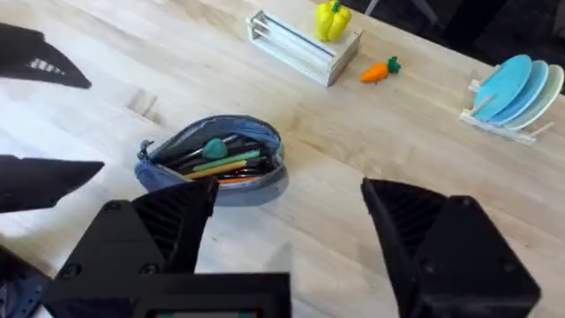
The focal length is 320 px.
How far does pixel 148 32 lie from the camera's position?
2.148 ft

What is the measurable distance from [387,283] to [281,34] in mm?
469

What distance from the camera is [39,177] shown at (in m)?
0.28

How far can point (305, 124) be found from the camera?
0.59 meters

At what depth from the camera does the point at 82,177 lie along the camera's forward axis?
0.32 meters

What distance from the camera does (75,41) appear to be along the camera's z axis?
648 millimetres

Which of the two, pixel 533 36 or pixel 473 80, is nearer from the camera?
pixel 473 80

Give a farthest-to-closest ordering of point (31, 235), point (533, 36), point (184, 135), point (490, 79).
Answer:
point (533, 36)
point (490, 79)
point (31, 235)
point (184, 135)

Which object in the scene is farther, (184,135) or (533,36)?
(533,36)

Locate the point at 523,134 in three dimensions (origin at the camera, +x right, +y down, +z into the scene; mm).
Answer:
(410, -35, 558)

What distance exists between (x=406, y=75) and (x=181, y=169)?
448 millimetres

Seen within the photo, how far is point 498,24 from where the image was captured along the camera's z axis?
6.000ft

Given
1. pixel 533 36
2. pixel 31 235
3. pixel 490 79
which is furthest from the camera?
pixel 533 36

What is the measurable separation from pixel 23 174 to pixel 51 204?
0.111 feet

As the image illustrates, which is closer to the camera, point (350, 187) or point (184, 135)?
point (184, 135)

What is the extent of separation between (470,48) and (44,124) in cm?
195.4

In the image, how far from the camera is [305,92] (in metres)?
0.61

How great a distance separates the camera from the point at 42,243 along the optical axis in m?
0.52

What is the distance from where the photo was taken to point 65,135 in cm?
58.0

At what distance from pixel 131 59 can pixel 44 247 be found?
0.36 m

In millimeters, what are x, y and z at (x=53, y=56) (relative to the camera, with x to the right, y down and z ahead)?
(-244, -104, 339)

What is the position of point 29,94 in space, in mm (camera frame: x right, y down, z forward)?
(-482, -112, 607)

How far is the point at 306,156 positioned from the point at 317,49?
19.6cm
